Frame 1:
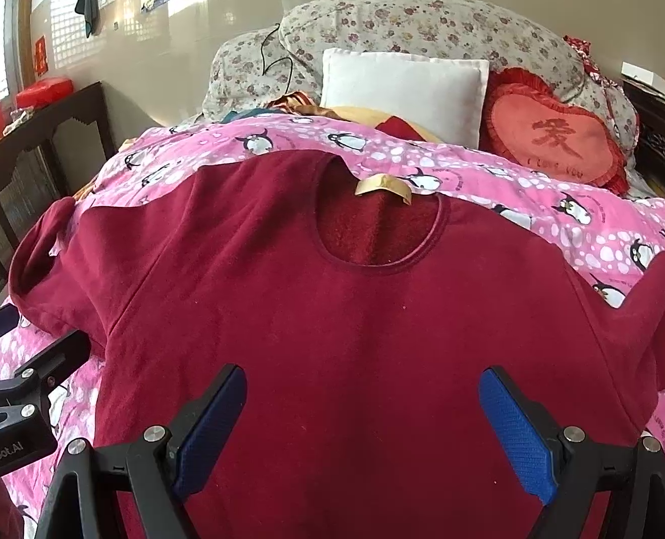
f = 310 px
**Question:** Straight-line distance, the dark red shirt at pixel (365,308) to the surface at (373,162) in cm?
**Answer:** Around 22.4 cm.

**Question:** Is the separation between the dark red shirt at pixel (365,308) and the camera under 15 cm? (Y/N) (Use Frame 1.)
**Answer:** N.

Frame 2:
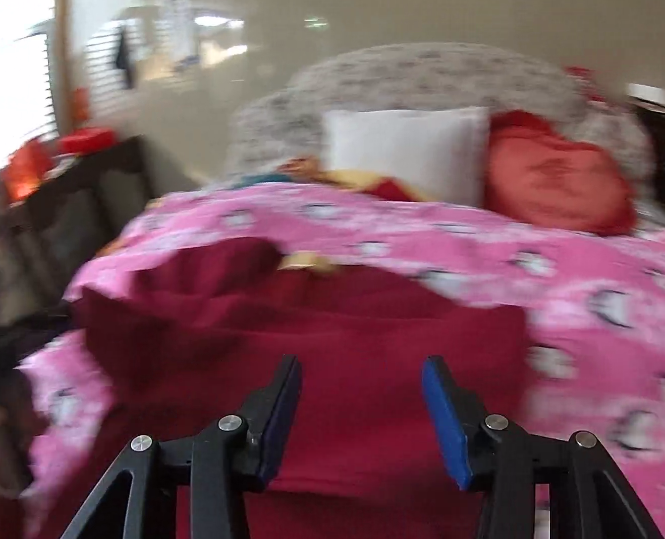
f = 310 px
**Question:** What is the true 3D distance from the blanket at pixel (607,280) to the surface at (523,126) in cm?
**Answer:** Around 59.3 cm.

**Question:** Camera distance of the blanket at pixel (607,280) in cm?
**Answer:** Around 22.5 cm.

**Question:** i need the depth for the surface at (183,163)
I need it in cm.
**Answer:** Around 150.2 cm.

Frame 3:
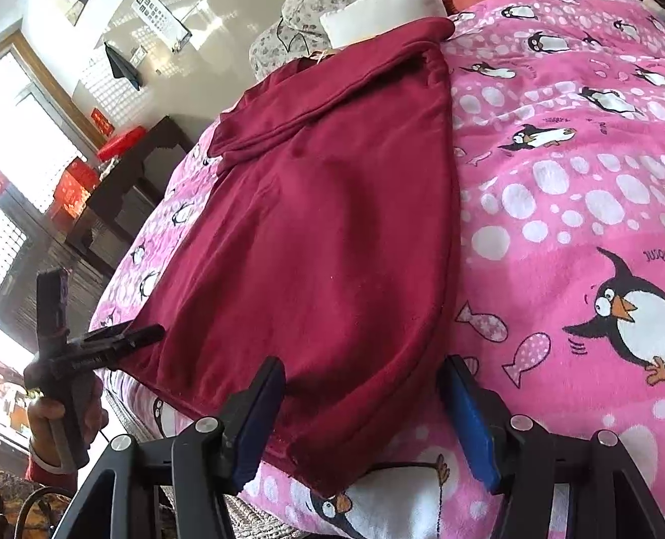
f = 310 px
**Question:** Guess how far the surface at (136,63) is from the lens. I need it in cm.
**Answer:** Around 138.3 cm.

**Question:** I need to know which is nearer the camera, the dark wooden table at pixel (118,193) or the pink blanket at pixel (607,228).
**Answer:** The pink blanket.

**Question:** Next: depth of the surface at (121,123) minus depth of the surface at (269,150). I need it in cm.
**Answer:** Around 146.1 cm.

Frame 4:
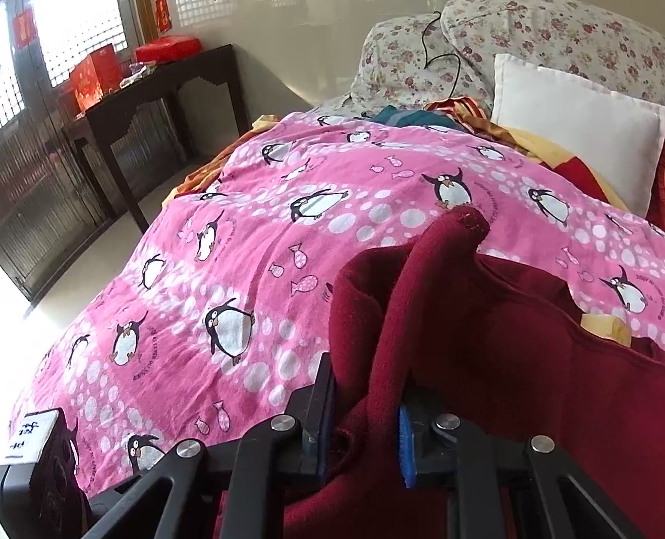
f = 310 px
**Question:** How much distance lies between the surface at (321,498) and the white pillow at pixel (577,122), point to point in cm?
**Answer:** Around 65.7 cm.

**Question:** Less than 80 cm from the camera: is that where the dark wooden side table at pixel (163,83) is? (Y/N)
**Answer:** N.

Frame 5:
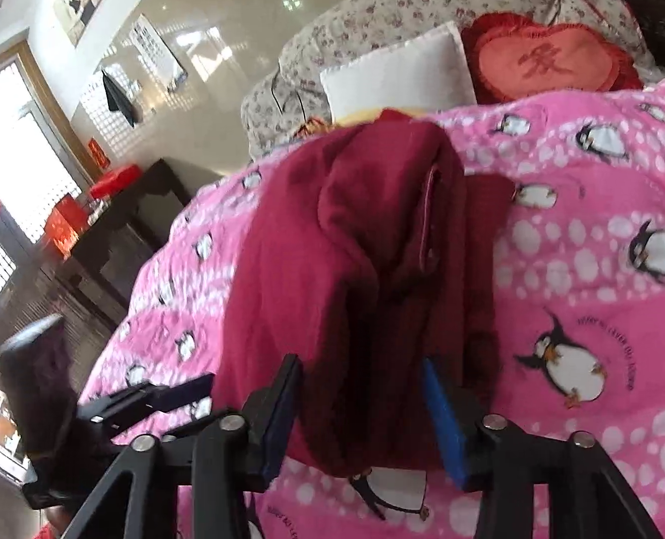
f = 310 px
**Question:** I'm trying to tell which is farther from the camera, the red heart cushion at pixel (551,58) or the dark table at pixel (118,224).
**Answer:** The dark table.

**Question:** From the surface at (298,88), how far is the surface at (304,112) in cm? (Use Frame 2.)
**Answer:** Around 9.5 cm.

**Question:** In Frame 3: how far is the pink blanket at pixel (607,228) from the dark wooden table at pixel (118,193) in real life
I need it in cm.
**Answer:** Around 199.5 cm.

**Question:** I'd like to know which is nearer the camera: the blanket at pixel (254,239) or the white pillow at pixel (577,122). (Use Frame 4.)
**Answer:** The blanket.

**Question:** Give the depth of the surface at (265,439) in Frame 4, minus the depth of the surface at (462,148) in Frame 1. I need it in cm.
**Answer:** -38.4 cm.

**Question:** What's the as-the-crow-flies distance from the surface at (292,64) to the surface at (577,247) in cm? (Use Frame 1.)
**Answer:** Around 81.4 cm.

